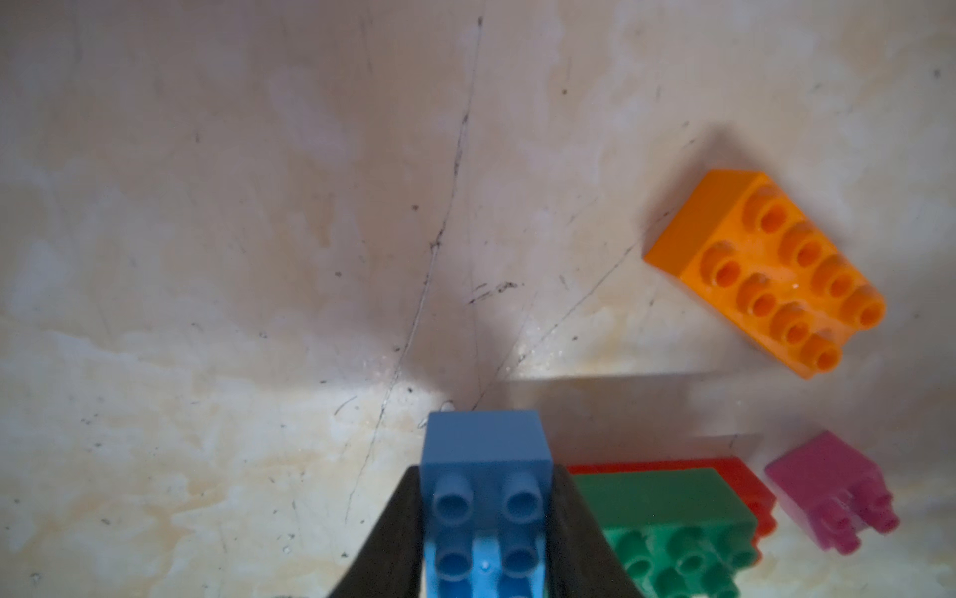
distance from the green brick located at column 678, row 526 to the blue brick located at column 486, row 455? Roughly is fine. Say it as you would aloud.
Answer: Seven centimetres
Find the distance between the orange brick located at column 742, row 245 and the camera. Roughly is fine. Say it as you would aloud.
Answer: Nine centimetres
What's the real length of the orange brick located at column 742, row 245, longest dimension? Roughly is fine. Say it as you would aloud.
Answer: Seven centimetres
